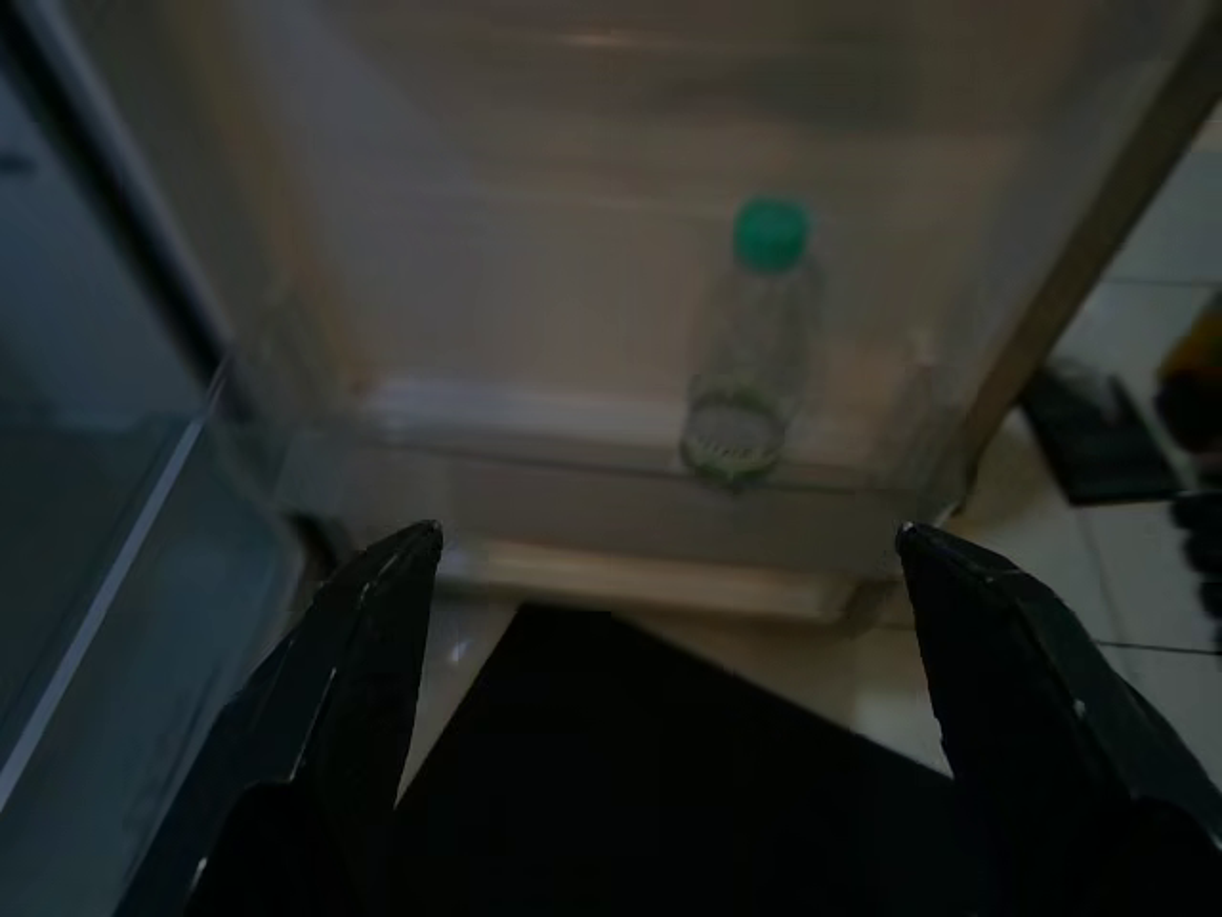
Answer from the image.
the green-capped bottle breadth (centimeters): 6
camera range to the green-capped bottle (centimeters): 37
